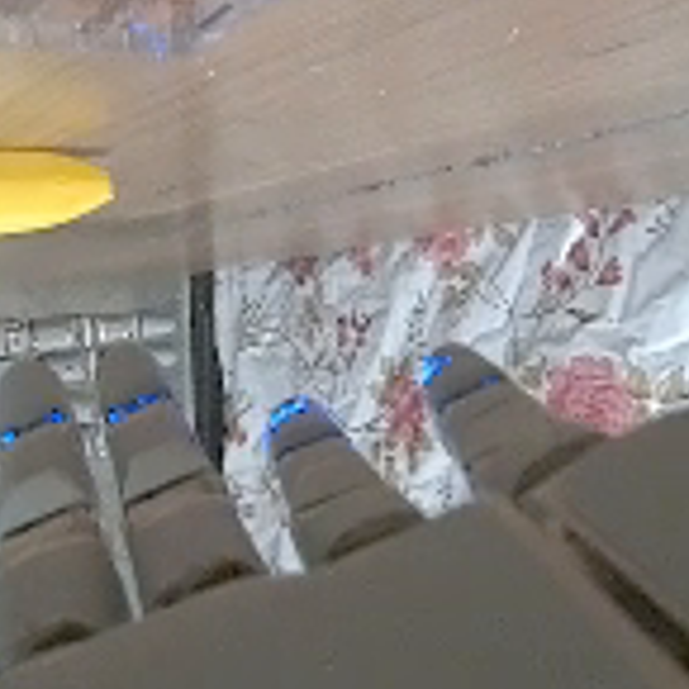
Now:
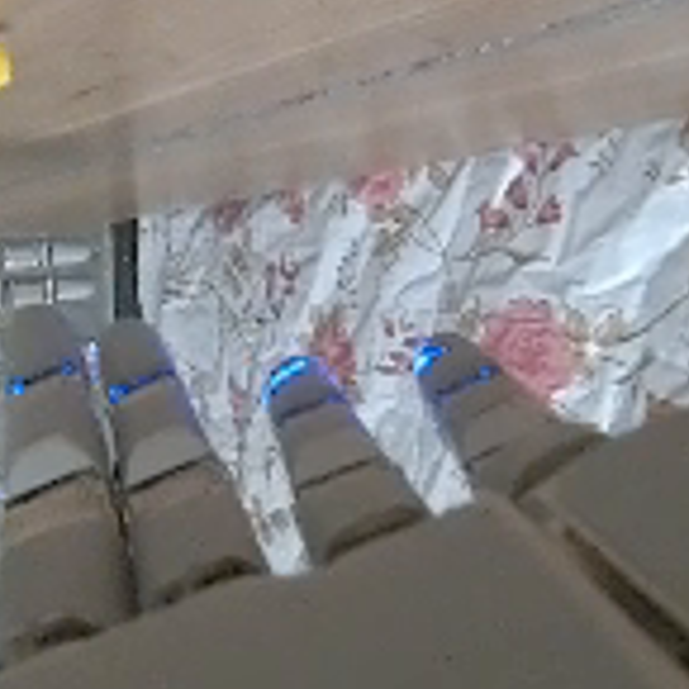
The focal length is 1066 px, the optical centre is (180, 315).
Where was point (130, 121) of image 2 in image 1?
[212, 205]
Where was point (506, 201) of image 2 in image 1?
[568, 262]
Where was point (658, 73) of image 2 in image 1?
out of view
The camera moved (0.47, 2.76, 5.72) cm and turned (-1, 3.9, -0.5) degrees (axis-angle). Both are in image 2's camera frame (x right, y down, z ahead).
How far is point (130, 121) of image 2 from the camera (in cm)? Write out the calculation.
Same point in image 1: (212, 205)
Lens distortion: small, but non-square pixels can throw off triangulation
Estimated depth ≈ 62.3 cm
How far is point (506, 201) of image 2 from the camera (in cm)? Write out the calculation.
Same point in image 1: (568, 262)
Lens distortion: small, but non-square pixels can throw off triangulation
Estimated depth ≈ 79.6 cm
